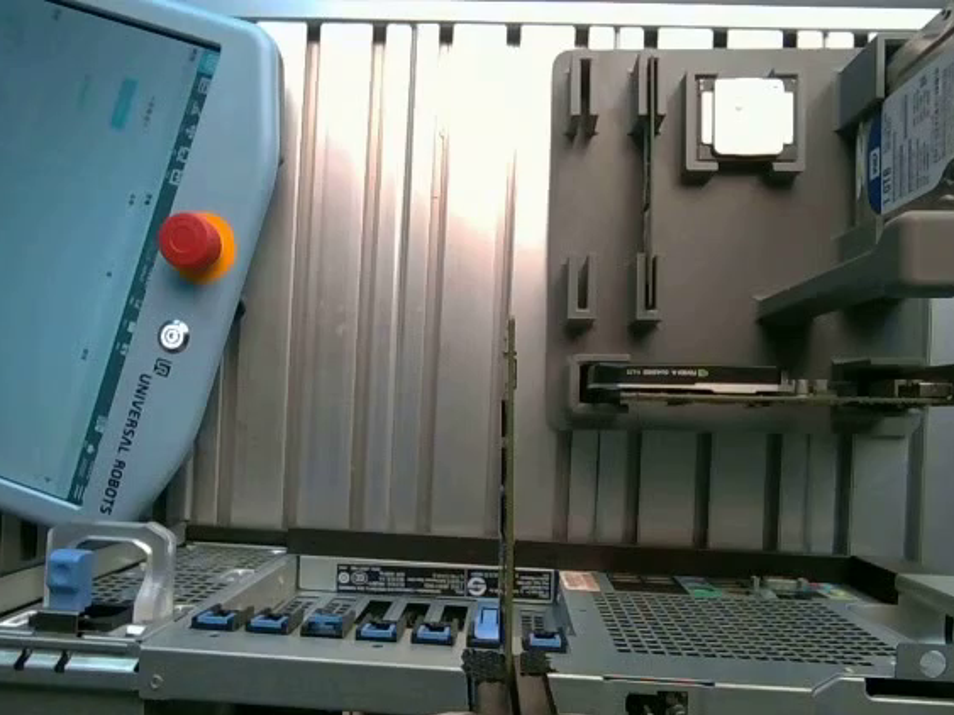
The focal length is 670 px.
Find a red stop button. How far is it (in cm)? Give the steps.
Location: (190, 241)
Edges: (160, 243), (221, 243)
Size in the image = 221 - 160 = 61 px
Physical size ≈ 3.0 cm
Distance = focal length * physical size / size in the image = 670 * 3.0 / 61 = 33.0 cm
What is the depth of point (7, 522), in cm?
39.4
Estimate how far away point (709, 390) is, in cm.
30.3
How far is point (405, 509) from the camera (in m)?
0.386
